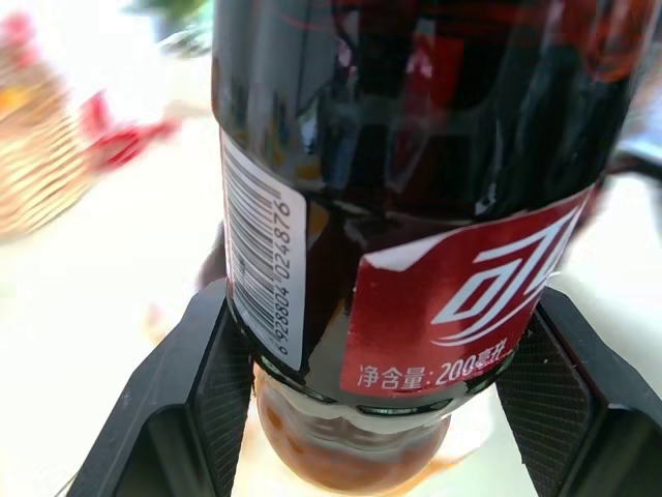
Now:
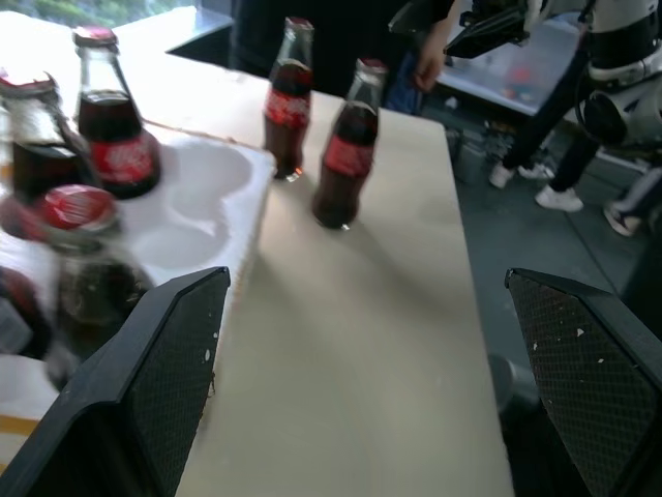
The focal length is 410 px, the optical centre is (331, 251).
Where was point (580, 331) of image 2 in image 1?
on the gripper
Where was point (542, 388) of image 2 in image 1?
on the gripper
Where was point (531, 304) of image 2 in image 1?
on the gripper
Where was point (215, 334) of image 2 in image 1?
on the gripper
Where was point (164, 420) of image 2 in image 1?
on the gripper
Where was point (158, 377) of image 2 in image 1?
on the gripper
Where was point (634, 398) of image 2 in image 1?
on the gripper
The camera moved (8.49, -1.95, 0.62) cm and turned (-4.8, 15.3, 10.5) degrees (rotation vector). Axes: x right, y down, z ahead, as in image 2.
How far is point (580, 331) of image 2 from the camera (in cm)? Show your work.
Match in image 1: it moves with the camera, so can't triangulate
Depth ≈ 7.4 cm
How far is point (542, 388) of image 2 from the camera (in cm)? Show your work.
Match in image 1: it moves with the camera, so can't triangulate
Depth ≈ 8.6 cm
